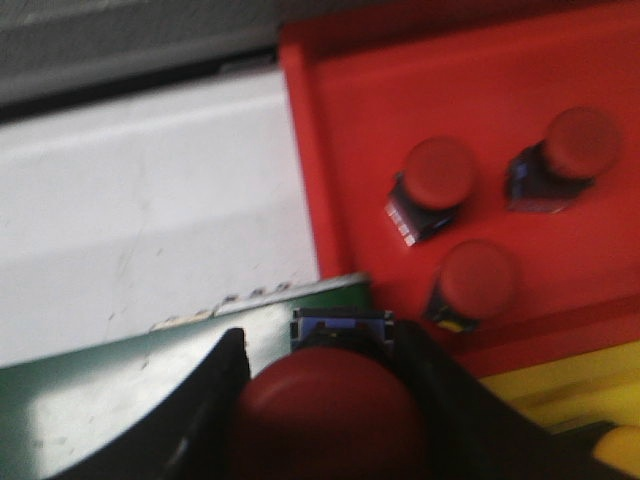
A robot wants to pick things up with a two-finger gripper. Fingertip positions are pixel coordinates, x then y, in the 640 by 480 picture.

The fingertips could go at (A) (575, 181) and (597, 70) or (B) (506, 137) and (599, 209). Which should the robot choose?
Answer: B

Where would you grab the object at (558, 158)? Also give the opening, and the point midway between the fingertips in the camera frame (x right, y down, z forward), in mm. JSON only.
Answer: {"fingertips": [[519, 129], [603, 199]], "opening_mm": 60, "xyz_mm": [139, -37, 283]}

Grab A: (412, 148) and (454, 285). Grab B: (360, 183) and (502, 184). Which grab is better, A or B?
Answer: B

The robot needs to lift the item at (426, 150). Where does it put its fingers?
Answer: [[382, 169], [478, 212]]

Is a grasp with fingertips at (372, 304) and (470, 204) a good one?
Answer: No

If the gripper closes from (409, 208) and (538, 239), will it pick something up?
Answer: No

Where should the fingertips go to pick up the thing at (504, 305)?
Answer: [[428, 244], [498, 337]]

